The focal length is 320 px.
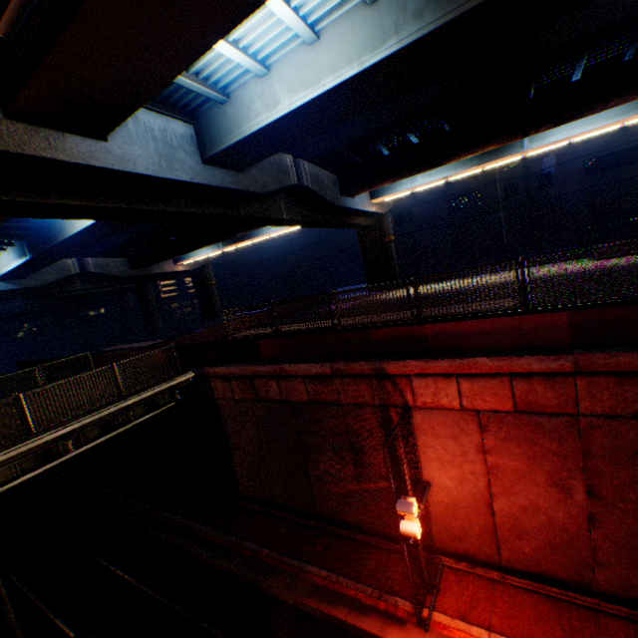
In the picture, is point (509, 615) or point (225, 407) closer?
point (509, 615)

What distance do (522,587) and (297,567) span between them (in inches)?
253

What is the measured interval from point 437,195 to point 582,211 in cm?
1394

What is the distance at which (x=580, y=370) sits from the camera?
6.73 meters

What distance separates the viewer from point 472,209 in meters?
35.7

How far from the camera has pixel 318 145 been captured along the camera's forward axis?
17359mm

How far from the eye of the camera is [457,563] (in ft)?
30.5

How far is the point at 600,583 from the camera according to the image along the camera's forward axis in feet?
25.0

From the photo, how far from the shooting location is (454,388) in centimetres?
832

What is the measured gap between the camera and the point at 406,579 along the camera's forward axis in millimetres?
9203

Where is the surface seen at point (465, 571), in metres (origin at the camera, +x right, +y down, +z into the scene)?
(4.16, 7.20, 9.09)

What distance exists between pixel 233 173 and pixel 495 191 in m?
31.8

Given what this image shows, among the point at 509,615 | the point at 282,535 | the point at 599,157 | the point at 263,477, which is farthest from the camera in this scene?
the point at 599,157

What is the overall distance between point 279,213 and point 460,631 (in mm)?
17531

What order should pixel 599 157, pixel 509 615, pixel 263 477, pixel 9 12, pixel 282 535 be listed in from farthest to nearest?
pixel 599 157 > pixel 263 477 > pixel 282 535 > pixel 509 615 > pixel 9 12

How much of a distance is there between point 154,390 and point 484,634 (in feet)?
39.5

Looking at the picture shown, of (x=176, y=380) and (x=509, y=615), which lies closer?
(x=509, y=615)

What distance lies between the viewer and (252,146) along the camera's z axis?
11.2 m

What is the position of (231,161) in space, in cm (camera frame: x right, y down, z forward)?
(-334, -602, 1223)

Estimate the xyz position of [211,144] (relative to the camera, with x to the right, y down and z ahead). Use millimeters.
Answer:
(-3774, -6161, 11234)

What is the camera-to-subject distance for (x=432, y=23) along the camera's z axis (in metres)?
7.27

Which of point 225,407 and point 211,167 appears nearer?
point 211,167

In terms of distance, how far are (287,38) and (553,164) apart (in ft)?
112
